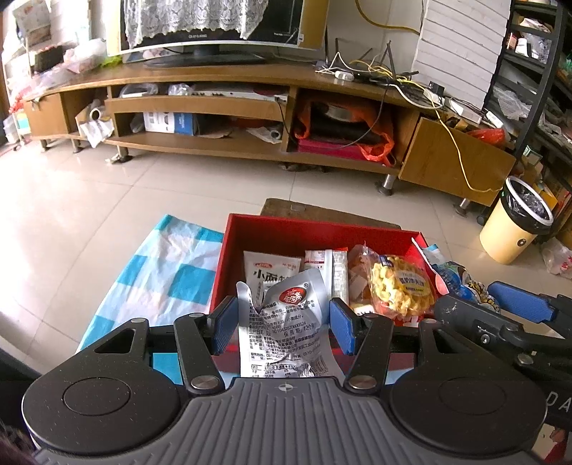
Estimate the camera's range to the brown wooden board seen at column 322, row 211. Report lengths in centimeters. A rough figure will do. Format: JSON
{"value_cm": 51}
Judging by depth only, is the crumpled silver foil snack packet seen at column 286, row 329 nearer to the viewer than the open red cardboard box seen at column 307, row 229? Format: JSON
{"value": true}
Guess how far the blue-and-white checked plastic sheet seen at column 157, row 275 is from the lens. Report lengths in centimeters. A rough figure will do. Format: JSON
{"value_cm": 33}
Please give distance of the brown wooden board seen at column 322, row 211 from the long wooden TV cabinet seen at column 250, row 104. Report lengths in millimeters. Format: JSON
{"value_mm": 443}
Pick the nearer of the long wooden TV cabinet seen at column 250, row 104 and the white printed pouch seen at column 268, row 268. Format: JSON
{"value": "white printed pouch"}
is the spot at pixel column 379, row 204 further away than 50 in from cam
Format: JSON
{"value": false}
